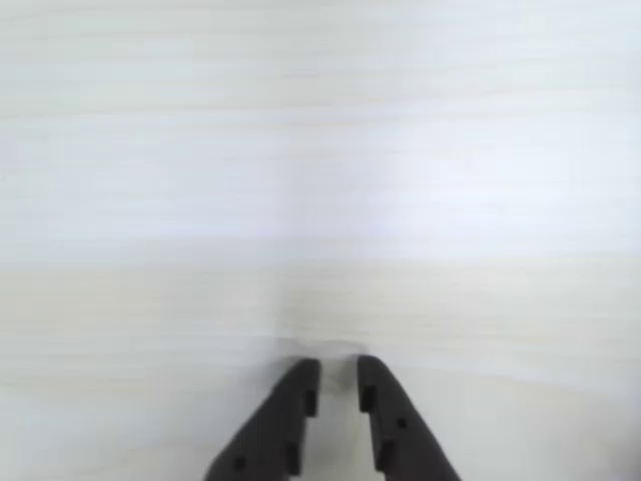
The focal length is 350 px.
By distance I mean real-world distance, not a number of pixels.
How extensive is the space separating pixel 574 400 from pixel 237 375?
119mm

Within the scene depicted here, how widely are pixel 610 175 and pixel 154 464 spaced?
0.631ft

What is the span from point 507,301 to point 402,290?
36 millimetres

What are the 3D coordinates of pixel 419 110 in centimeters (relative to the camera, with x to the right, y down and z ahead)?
(4.4, -5.3, 12.0)

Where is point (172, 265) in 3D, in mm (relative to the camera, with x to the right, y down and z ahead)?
(-44, 1, 128)

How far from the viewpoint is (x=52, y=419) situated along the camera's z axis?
0.135 m

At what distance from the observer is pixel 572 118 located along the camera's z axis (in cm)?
11.7

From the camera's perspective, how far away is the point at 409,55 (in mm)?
121

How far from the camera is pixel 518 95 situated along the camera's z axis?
11.9cm

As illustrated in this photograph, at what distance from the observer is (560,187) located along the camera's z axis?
11.8cm

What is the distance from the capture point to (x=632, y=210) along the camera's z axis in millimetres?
116

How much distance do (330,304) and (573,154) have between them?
0.097 meters

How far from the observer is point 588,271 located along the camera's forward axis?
11.8 cm

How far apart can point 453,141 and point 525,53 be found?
3.9 cm

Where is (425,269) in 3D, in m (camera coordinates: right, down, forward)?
(0.047, 0.002, 0.122)

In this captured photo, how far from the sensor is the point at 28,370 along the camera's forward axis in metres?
0.134

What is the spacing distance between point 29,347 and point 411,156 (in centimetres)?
15.9

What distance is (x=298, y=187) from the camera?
12.5 cm
